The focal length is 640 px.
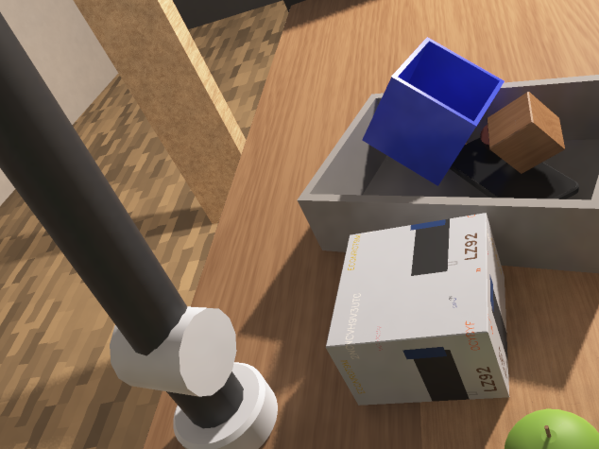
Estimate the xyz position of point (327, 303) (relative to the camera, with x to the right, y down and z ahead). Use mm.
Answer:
(29, 81, 655)

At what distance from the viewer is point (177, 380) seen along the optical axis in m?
0.48

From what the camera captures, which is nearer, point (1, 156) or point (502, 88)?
point (1, 156)

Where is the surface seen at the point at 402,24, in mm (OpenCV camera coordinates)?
(179, -349, 1111)

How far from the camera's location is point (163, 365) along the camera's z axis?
48.1cm

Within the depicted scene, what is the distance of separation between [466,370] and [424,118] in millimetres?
257

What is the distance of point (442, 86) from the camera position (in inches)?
27.50

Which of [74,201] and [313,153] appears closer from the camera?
[74,201]

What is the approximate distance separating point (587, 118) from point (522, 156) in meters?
0.11

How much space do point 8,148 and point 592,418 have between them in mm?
433

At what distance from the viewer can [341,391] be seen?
56.3cm

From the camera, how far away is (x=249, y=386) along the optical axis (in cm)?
56.3

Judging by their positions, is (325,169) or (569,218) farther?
(325,169)

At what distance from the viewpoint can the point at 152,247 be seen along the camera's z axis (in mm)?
2484

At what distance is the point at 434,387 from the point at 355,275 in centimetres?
11.1

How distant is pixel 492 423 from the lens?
482 mm

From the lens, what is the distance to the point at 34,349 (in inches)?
89.48
